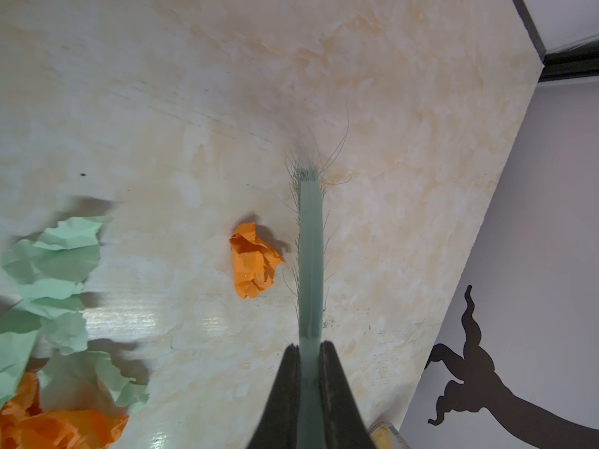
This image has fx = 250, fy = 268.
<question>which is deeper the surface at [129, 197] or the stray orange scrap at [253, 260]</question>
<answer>The stray orange scrap at [253, 260]</answer>
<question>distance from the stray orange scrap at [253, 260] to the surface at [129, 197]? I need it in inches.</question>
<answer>3.6 in</answer>
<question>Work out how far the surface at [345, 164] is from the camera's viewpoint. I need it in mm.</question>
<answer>235 mm</answer>
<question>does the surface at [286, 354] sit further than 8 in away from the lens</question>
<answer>Nope</answer>
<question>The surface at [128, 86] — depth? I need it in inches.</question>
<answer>5.8 in</answer>
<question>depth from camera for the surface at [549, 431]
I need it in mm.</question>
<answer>350 mm</answer>
